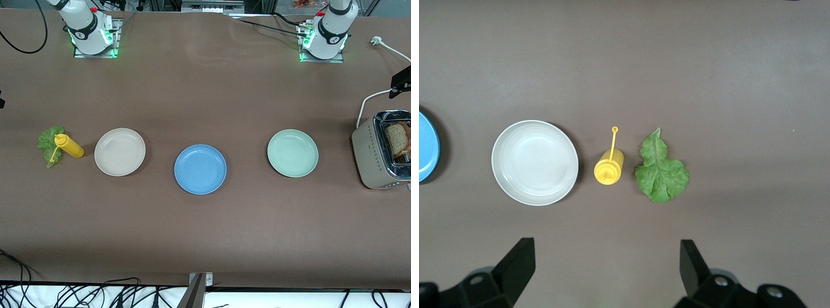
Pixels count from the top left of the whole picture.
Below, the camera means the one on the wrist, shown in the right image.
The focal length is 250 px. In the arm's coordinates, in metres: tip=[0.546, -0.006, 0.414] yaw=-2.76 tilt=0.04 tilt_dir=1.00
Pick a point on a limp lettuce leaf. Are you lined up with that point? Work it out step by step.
Limp lettuce leaf: at (661, 171)
Going straight down, the gripper lands at: (625, 155)
Error right in the image ~ 0.083 m
Error up in the image ~ -0.033 m
Image right, in the arm's axes = (cos(yaw), sin(yaw)) = (cos(-2.76), sin(-2.76)) = (-0.928, -0.372)
Image up, in the arm's axes = (-sin(yaw), cos(yaw)) = (0.372, -0.928)
Move = error right * image right + error up * image up = 0.083 * (-0.928, -0.372) + (-0.033) * (0.372, -0.928) = (-0.089, 0.000) m
New position = tip + move = (0.546, -0.006) + (-0.089, 0.000) = (0.457, -0.006) m
Length of the move = sqrt((-0.089)**2 + 0.000**2) = 0.089 m
Lined up (within 0.02 m)? 0.089 >= 0.02, so no
